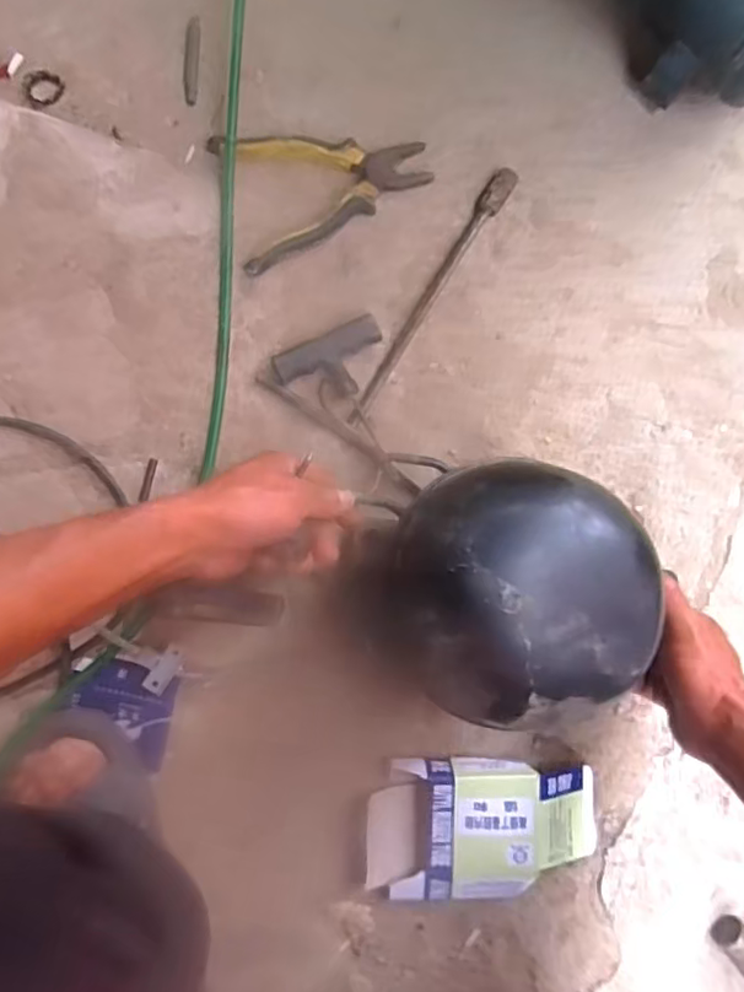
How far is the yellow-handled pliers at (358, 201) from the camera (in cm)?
60.1
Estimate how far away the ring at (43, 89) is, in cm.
59.9
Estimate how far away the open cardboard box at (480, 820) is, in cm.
56.1
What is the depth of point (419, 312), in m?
0.605
